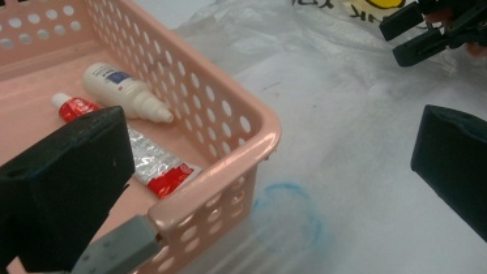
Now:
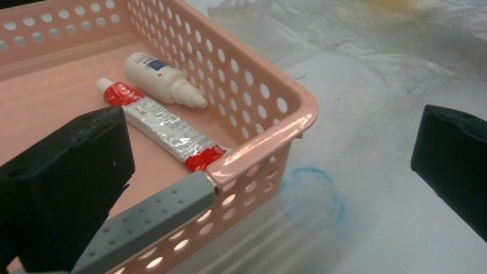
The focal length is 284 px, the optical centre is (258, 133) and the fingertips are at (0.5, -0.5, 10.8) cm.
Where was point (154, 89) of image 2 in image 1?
[115, 104]
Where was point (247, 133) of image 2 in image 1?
[215, 151]
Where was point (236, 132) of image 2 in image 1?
[205, 149]
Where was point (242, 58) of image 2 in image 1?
[201, 72]
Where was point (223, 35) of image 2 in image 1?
[181, 47]
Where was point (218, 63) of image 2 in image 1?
[179, 76]
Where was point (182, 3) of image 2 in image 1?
[138, 11]
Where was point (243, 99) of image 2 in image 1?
[207, 116]
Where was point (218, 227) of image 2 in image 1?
[181, 260]
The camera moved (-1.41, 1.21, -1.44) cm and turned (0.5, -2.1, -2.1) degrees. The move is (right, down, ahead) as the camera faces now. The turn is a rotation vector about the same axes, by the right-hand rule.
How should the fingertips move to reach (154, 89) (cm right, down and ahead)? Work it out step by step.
Match in image 1: (115, 104)
Lens distortion: small
Corrected for the turn = (115, 104) rotated by (-0.5, 2.1, 2.1) degrees = (129, 102)
Shift in x = 129 - 154 = -25 px
Pixels from centre = 129 - 258 = -129 px
Depth = (focal length * move right - pixels from centre * move ahead) / shift = (284 * (-1.41) - (-129) * (-1.44)) / (-25) = (-400.44 - 185.76) / (-25) = -586.2 / (-25) = 23.4 cm
Right of the camera = (x - centre x) * depth / focal length = (154 - 258) * 23.4 / 284 = -8.6 cm
Down from the camera = (y - centre y) * depth / focal length = (89 - 133) * 23.4 / 284 = -3.6 cm
From the fingertips = (right, down, depth) - fingertips = (-8.6, -3.6, 23.4) - (0.5, -0.5, 10.8) = (-9.1, -3.1, 12.6) cm
Between the fingers? no
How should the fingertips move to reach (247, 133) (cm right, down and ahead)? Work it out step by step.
Match in image 1: (215, 151)
Lens distortion: small
Corrected for the turn = (215, 151) rotated by (-0.5, 2.1, 2.1) degrees = (225, 152)
Shift in x = 225 - 247 = -22 px
Pixels from centre = 225 - 258 = -33 px
Depth = (focal length * move right - pixels from centre * move ahead) / shift = (284 * (-1.41) - (-33) * (-1.44)) / (-22) = (-400.44 - 47.52) / (-22) = -447.96 / (-22) = 20.4 cm
Right of the camera = (x - centre x) * depth / focal length = (247 - 258) * 20.4 / 284 = -0.8 cm
Down from the camera = (y - centre y) * depth / focal length = (133 - 133) * 20.4 / 284 = 0.0 cm
From the fingertips = (right, down, depth) - fingertips = (-0.8, 0.0, 20.4) - (0.5, -0.5, 10.8) = (-1.3, 0.5, 9.6) cm
Between the fingers? no
